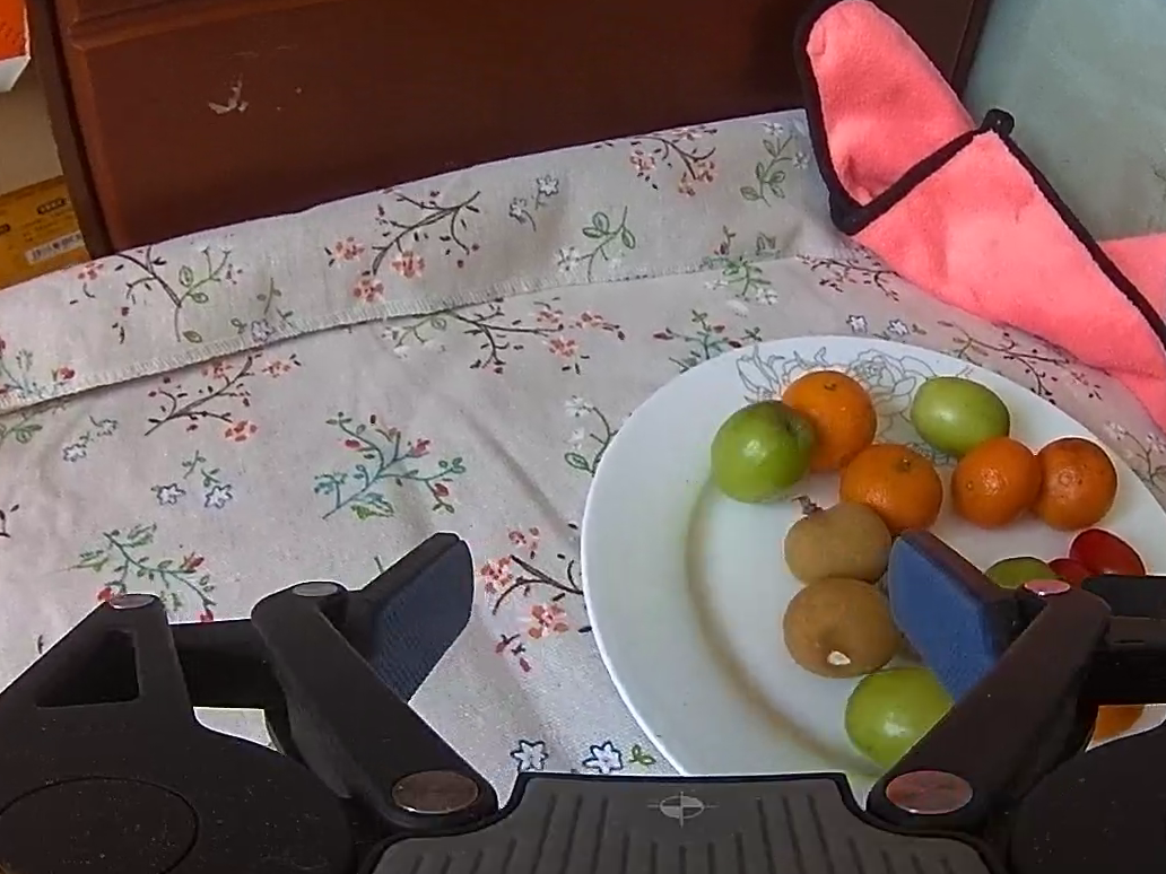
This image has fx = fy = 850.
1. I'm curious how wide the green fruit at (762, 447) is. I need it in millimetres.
~28mm.
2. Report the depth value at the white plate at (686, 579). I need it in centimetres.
~22.8cm.
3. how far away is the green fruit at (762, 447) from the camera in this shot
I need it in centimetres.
~24.3cm.
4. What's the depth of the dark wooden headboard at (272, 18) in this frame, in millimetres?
~260mm.
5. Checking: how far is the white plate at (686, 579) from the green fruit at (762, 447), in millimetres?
~44mm.
